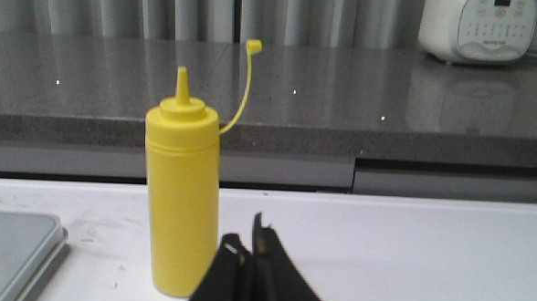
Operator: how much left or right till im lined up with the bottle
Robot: Left by 5.1 cm.
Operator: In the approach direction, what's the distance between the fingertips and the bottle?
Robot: 23.6 cm.
